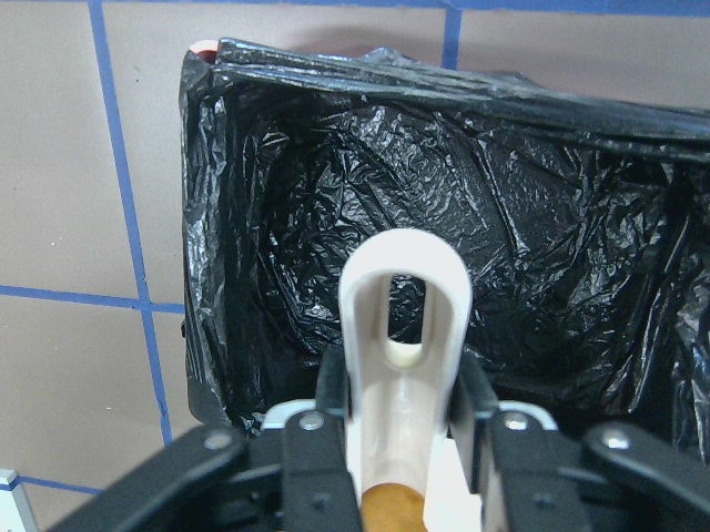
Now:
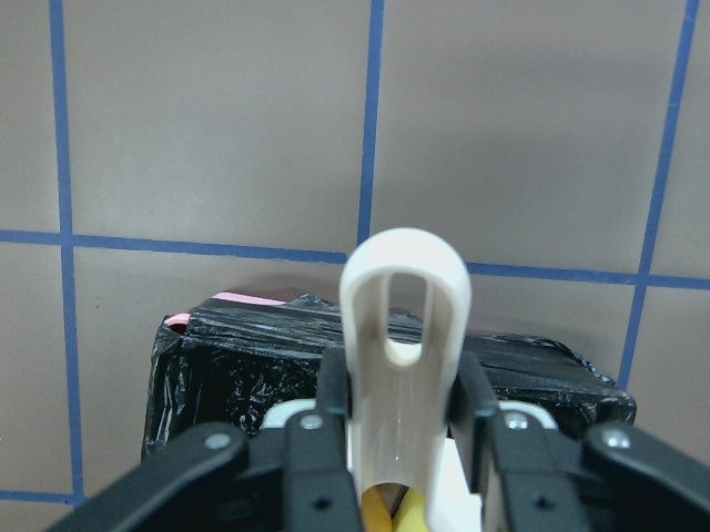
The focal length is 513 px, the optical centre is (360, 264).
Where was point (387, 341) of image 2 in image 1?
moved
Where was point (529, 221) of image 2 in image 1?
out of view
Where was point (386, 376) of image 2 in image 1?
moved
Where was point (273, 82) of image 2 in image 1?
out of view
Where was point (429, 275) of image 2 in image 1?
moved
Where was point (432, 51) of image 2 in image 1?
out of view
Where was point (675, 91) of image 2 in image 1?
out of view
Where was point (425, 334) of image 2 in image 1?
moved
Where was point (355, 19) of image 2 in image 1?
out of view
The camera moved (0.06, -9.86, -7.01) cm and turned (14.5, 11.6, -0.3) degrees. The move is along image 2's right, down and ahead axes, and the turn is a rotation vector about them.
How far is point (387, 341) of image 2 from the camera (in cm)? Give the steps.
In image 1: it moved, so can't triangulate
Estimated depth ≈ 15.9 cm
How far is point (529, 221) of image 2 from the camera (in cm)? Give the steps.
In image 1: out of view, so can't triangulate
Estimated depth ≈ 41.6 cm
